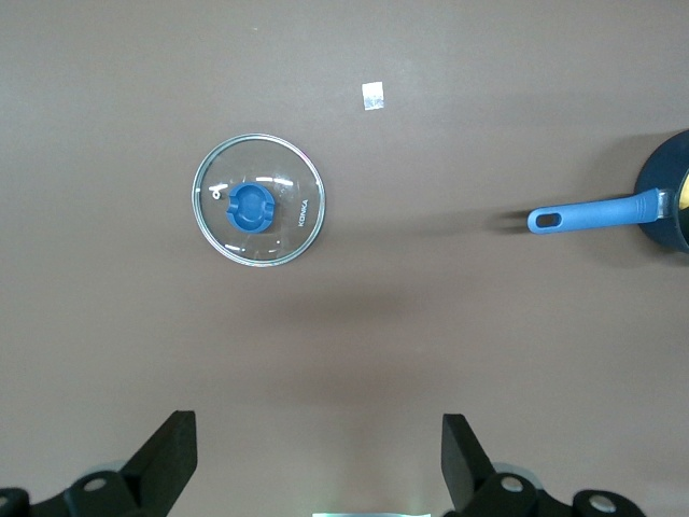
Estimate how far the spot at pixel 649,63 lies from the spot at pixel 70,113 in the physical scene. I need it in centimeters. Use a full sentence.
The distance separating the spot at pixel 70,113 and the spot at pixel 649,63 is roughly 71.4cm.
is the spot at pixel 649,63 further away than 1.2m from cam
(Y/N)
N
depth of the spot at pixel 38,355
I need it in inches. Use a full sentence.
In camera coordinates, the spot at pixel 38,355 has a depth of 23.7in.
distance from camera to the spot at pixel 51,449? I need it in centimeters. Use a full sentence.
The spot at pixel 51,449 sits 64.2cm from the camera.
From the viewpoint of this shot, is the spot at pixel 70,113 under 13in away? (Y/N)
N
